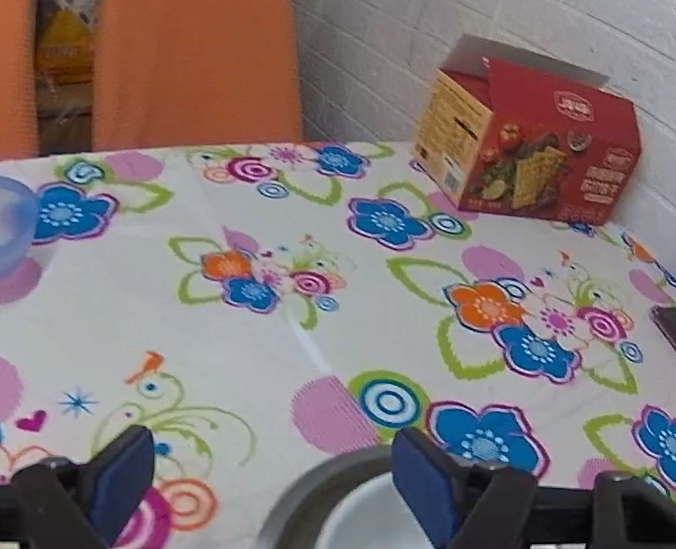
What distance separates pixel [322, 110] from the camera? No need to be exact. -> Roughly 119 cm from the viewpoint.
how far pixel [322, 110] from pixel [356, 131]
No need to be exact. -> Approximately 13 cm.
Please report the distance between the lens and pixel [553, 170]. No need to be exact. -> I'd say 57 cm.
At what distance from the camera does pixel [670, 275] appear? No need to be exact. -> That's 58 cm.
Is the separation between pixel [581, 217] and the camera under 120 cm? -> Yes.
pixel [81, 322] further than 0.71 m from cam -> No.
